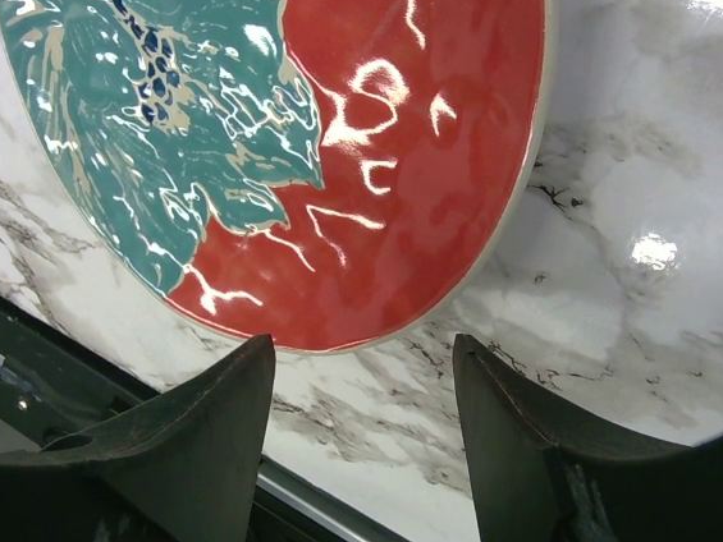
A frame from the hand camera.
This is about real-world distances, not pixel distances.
The Euclidean distance from pixel [155, 381] to pixel [320, 418] measures 11.6 centimeters.
In this image, the depth of pixel [155, 381] is roughly 31.0 centimeters.
The camera's distance to pixel [424, 432] comes out to 23.3 centimeters.
The z-distance from the camera to pixel [320, 418] is 26.0 centimeters.
In this photo, of pixel [605, 532] and pixel [428, 166], the one closer to the camera is pixel [605, 532].
For pixel [62, 191] versus pixel [337, 309], closer to the camera is pixel [337, 309].
